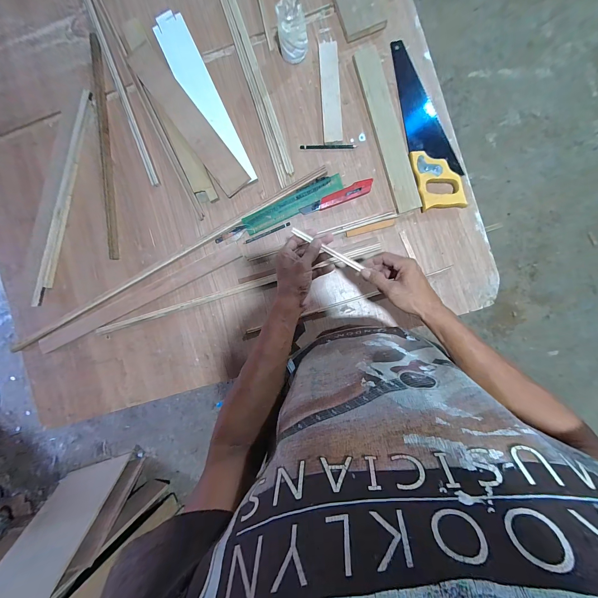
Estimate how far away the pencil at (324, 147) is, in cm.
66.3
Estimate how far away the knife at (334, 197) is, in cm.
64.7
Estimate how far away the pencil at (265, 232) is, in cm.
67.2
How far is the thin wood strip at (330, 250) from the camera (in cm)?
47.2
